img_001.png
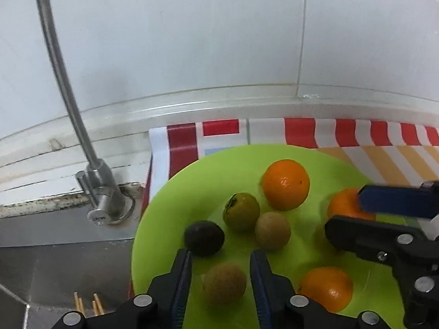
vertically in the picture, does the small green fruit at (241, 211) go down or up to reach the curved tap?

up

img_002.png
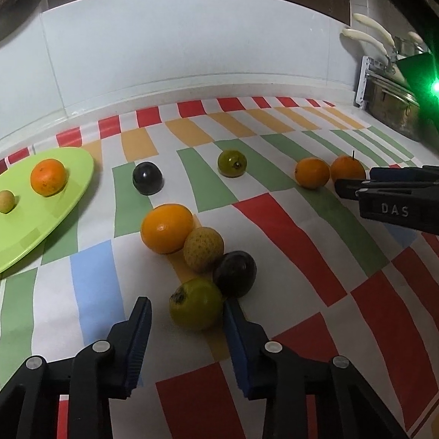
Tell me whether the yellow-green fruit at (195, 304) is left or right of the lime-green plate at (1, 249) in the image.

right

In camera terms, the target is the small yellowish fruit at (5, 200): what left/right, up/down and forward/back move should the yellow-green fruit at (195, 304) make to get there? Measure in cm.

left: 21.1 centimetres, up: 7.9 centimetres, forward: 9.0 centimetres

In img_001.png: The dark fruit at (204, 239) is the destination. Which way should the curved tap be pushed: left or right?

right

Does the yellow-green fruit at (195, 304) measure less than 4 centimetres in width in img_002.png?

yes

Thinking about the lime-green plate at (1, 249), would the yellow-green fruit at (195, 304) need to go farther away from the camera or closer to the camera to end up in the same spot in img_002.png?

farther

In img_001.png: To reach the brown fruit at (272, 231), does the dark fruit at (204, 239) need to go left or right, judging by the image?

right

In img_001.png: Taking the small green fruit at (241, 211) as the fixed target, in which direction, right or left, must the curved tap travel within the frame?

right

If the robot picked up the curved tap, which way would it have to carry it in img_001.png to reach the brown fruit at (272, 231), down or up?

down

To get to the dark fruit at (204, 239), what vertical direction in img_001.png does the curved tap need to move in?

down

